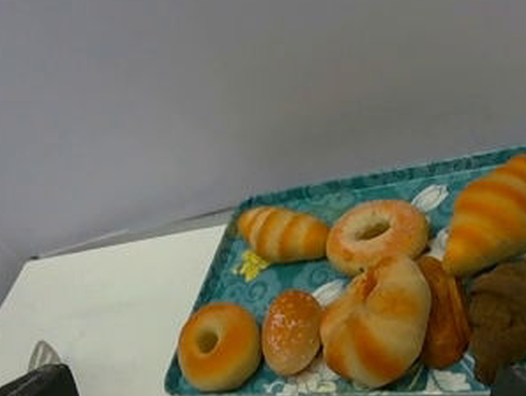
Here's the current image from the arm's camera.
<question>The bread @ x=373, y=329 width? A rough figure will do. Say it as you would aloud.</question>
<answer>Ten centimetres.</answer>
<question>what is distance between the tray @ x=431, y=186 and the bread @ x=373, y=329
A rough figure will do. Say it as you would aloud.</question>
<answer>Twenty-two centimetres.</answer>
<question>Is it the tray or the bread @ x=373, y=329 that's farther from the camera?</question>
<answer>The tray.</answer>
